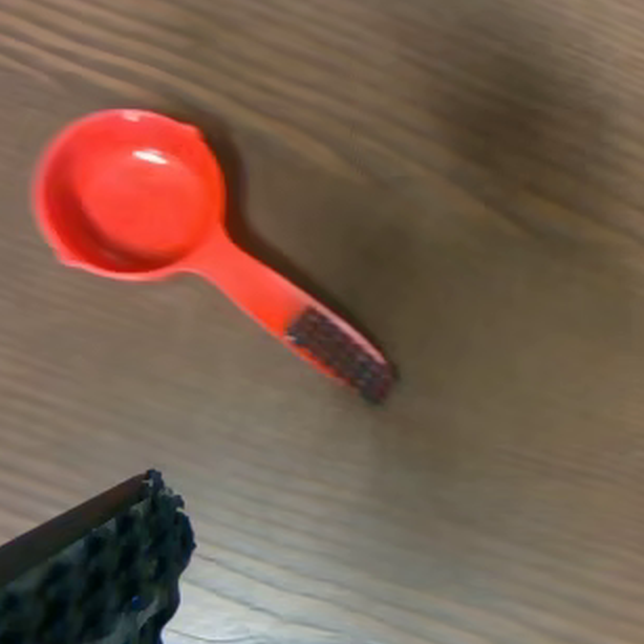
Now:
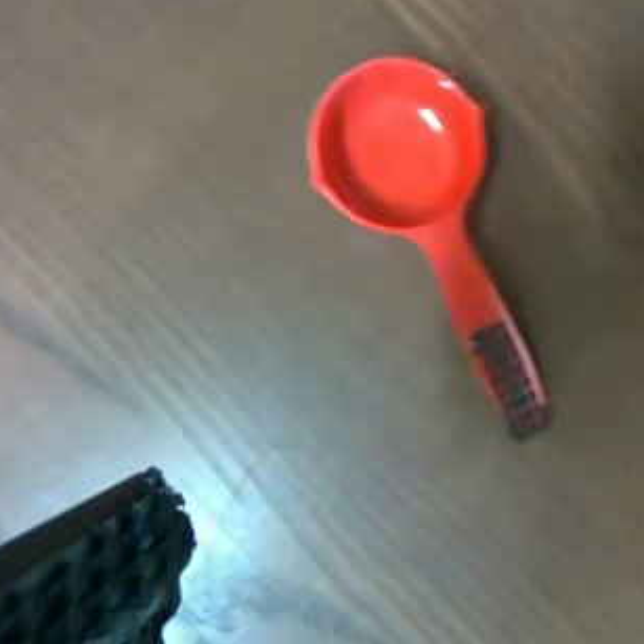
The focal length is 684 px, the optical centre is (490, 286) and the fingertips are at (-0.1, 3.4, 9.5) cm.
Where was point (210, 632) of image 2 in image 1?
out of view
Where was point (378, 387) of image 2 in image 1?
[226, 420]
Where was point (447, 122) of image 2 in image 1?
[171, 154]
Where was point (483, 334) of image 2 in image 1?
[298, 325]
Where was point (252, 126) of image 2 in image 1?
out of view
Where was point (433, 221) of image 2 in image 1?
[201, 245]
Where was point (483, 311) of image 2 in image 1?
[287, 304]
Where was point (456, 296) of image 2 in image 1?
[255, 301]
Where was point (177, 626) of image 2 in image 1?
out of view
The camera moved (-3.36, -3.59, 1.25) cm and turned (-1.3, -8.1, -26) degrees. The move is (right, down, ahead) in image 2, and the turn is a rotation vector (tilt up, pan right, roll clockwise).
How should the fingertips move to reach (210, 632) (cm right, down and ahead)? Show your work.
Match in image 1: out of view, so can't triangulate
Depth by eye: about 25.1 cm
Right of the camera: about -10.4 cm
Down from the camera: about 12.9 cm
Offset = (right, down, depth) - fingertips = (-10.4, 12.9, 25.1) - (-0.1, 3.4, 9.5) = (-10.3, 9.5, 15.6) cm
Between the fingers? no
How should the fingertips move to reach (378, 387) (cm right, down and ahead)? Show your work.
Match in image 1: (226, 420)
Lens distortion: small
Without the rotation = (226, 420) rotated by (1.3, 8.1, 26) degrees = (303, 297)
Disparity in y = 297 - 387 = -90 px
Pixels from centre = 297 - 286 = 11 px
Depth = (focal length * move down - pixels from centre * move ahead) / disparity = (684 * (-3.59) - 11 * 1.25) / (-90) = (-2455.56 - 13.75) / (-90) = -2469.31 / (-90) = 27.4 cm
Right of the camera = (x - centre x) * depth / focal length = (378 - 490) * 27.4 / 684 = -4.5 cm
Down from the camera = (y - centre y) * depth / focal length = (387 - 286) * 27.4 / 684 = 4.0 cm
Offset = (right, down, depth) - fingertips = (-4.5, 4.0, 27.4) - (-0.1, 3.4, 9.5) = (-4.4, 0.6, 17.9) cm
Between the fingers? no
